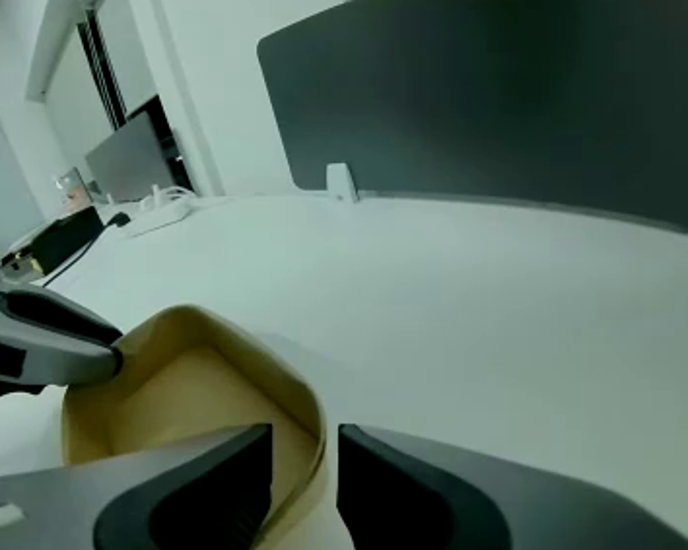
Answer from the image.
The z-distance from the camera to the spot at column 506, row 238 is 28 cm.
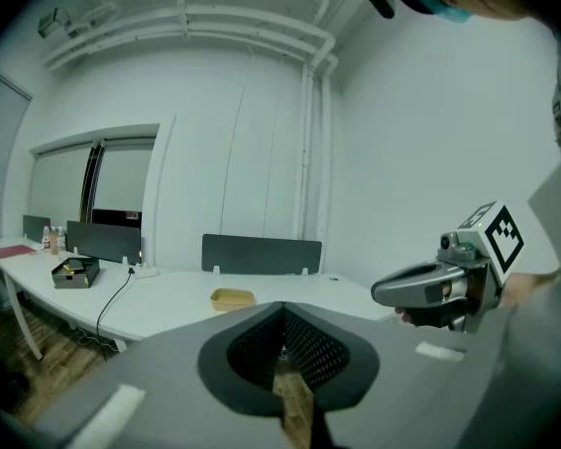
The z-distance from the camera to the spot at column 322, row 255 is 112 cm.
